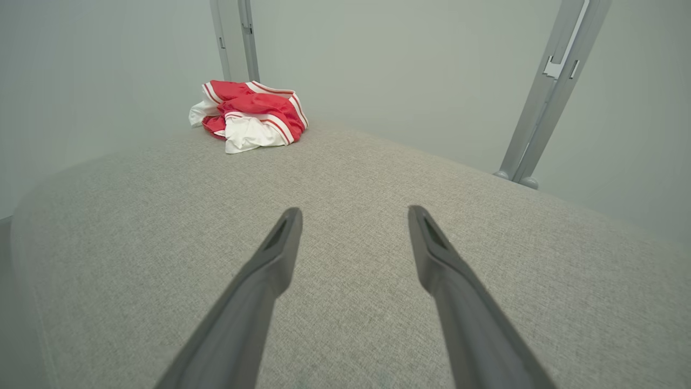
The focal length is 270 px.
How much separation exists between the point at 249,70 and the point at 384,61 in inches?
24.18

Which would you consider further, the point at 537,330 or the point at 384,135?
the point at 384,135

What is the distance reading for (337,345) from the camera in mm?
175

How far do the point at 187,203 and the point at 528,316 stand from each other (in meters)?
0.339

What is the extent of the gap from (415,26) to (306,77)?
428mm

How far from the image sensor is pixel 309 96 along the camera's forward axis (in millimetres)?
976

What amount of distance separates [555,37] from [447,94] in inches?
9.15

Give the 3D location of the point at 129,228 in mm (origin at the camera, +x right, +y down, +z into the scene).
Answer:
(-226, 37, 273)

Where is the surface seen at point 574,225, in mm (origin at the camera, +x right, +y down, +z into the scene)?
(250, 35, 286)

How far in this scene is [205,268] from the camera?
229 millimetres

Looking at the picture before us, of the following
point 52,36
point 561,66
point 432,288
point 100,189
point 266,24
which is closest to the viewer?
point 432,288

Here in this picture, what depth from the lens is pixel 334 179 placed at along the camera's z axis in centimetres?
33.7

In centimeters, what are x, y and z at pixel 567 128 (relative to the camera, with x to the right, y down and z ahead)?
(46.5, -13.6, 54.8)

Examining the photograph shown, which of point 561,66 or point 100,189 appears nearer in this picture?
point 100,189

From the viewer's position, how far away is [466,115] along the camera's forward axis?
2.165ft

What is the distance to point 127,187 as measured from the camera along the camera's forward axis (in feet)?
1.090

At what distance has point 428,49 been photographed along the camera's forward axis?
2.137ft

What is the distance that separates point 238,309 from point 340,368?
5.10 inches

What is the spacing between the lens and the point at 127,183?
0.339m

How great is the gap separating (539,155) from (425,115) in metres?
0.286

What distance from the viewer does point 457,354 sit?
0.063 meters

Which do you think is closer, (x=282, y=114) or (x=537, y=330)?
(x=537, y=330)

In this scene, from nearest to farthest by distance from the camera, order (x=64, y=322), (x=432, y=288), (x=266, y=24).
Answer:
1. (x=432, y=288)
2. (x=64, y=322)
3. (x=266, y=24)
